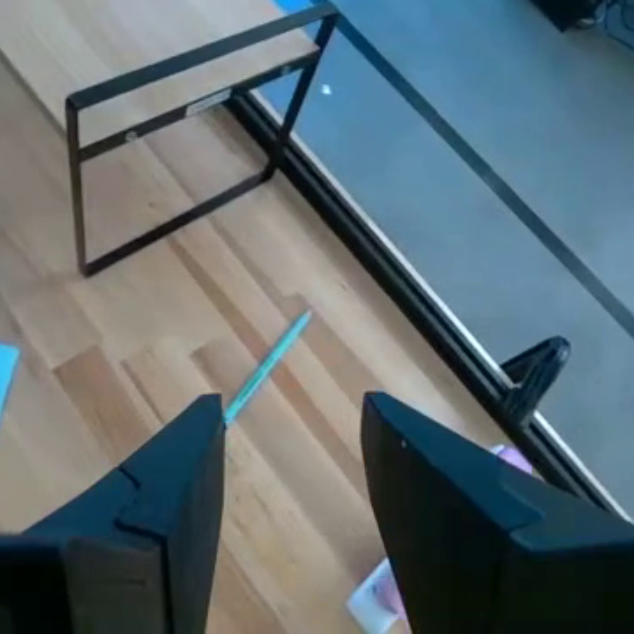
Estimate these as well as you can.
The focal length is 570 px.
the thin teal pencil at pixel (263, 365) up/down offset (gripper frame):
14.0cm down.
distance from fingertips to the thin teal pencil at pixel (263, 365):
34.8cm.
